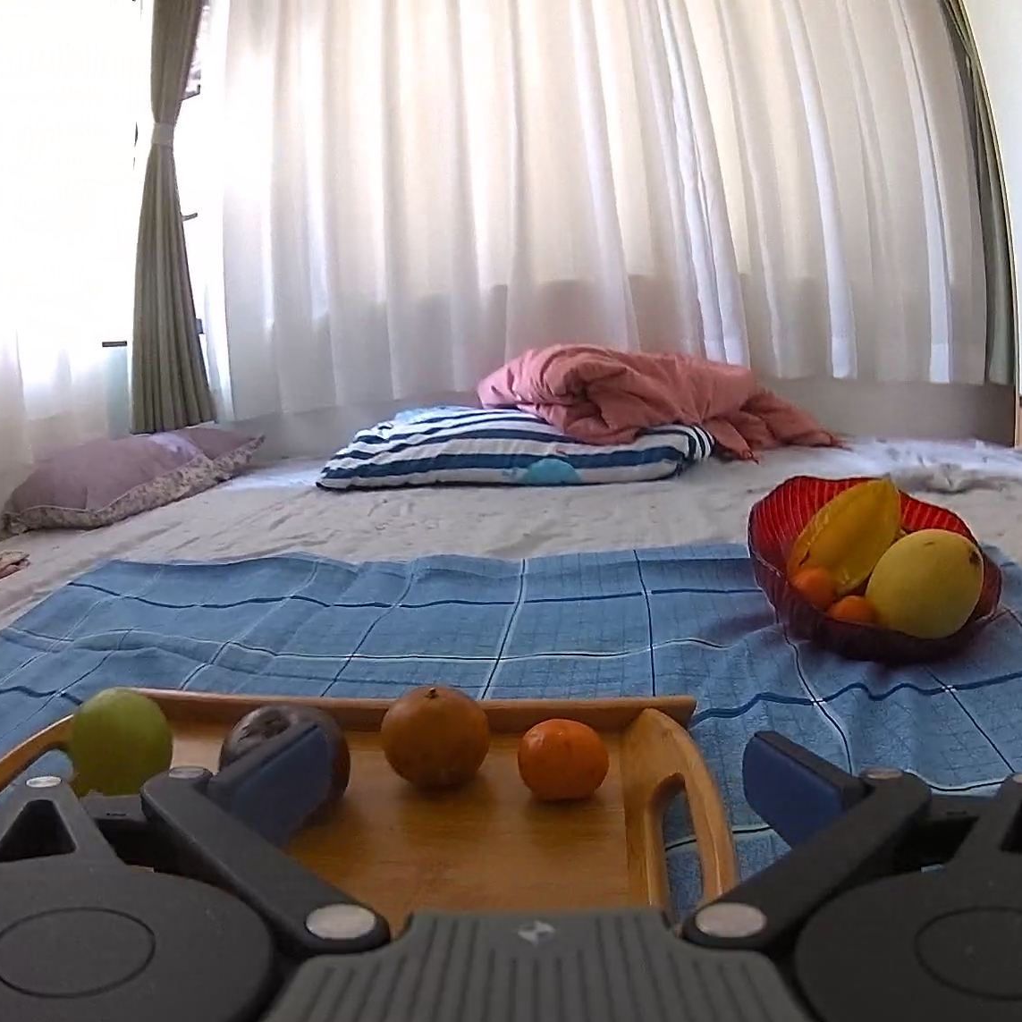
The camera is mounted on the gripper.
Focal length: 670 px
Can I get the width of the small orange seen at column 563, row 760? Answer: Approx. 4.2 cm.
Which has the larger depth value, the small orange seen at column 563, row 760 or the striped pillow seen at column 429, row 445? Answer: The striped pillow.
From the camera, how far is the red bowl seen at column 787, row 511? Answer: Approx. 54.1 cm.
